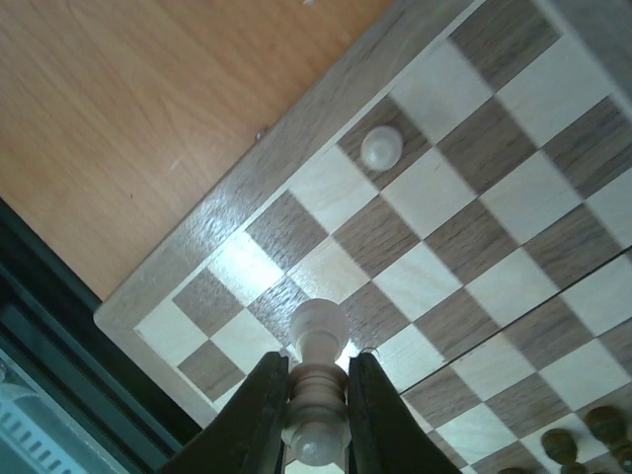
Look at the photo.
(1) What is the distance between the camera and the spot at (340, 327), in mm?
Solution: The camera is 111 mm from the spot at (340, 327).
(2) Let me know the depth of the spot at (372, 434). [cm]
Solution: That's 5.7 cm.
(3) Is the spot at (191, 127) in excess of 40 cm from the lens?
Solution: no
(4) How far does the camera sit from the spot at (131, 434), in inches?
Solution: That's 11.1 in.
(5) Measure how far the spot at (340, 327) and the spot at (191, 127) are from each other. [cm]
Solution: I'd say 14.8 cm.
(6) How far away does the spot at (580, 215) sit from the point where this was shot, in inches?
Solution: 6.4 in, roughly.
